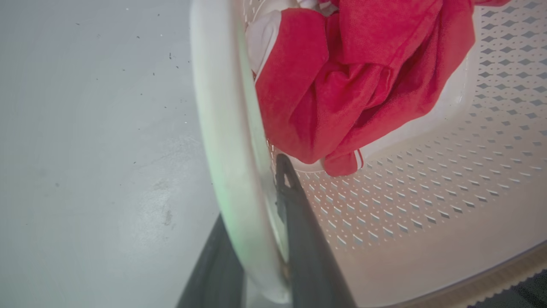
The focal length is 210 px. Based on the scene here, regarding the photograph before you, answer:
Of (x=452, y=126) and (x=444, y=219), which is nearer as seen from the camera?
(x=444, y=219)

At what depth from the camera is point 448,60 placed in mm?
162

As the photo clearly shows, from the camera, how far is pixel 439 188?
21.1 centimetres

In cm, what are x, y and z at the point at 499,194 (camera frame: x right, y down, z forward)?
(21.2, 4.4, 18.4)

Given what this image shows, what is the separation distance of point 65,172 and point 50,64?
12.6cm

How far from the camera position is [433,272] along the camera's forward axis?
141 millimetres

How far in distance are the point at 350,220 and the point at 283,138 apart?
4.00 inches

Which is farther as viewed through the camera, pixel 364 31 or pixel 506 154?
pixel 506 154

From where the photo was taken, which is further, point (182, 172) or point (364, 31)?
point (182, 172)

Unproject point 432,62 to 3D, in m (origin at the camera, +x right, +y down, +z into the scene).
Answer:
(0.129, -0.069, 0.164)

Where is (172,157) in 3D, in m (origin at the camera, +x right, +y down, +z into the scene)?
(-0.120, 0.011, 0.253)

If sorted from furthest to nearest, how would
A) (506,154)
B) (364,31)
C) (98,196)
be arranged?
(98,196)
(506,154)
(364,31)

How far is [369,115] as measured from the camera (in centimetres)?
20.5

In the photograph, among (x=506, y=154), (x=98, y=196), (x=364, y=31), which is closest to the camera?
(x=364, y=31)

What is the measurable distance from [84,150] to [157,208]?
0.356 ft

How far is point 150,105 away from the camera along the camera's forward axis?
0.232m

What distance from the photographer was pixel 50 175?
0.814 ft

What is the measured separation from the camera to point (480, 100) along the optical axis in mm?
249

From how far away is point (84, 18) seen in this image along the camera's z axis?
196mm

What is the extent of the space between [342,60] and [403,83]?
2.35 inches

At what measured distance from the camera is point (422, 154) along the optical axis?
0.255 metres

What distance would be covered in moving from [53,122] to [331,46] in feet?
1.016

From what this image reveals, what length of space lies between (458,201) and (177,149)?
0.986 ft
